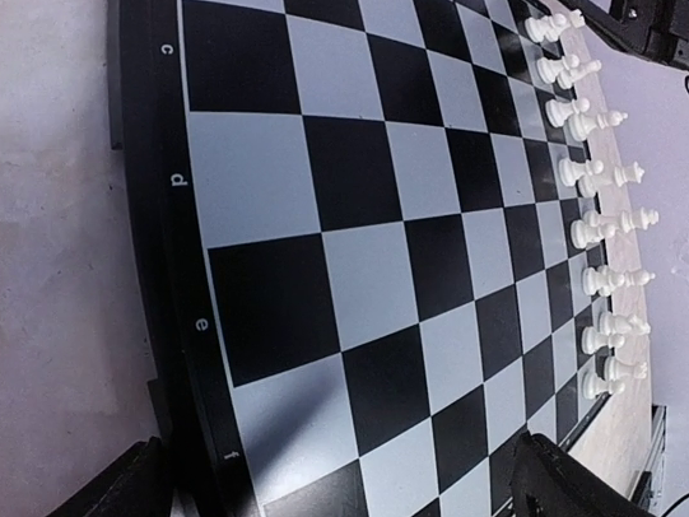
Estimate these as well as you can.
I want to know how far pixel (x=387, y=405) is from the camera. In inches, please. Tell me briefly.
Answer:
In camera coordinates, pixel (x=387, y=405) has a depth of 5.0 inches.
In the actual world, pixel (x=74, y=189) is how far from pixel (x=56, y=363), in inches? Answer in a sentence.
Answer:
The vector from pixel (x=74, y=189) to pixel (x=56, y=363) has a length of 1.6 inches.
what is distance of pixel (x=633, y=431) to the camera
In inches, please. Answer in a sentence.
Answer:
From the look of it, pixel (x=633, y=431) is 14.6 inches from the camera.
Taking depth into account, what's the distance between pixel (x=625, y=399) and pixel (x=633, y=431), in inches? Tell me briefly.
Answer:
Pixel (x=625, y=399) and pixel (x=633, y=431) sit about 2.5 inches from each other.
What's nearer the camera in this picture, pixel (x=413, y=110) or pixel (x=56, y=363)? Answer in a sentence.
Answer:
Of pixel (x=413, y=110) and pixel (x=56, y=363), the camera is closer to pixel (x=56, y=363).
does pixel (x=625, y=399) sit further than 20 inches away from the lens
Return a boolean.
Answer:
false
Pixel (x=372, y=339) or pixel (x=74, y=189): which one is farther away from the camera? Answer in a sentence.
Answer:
Of pixel (x=372, y=339) and pixel (x=74, y=189), the one sitting further away is pixel (x=372, y=339).
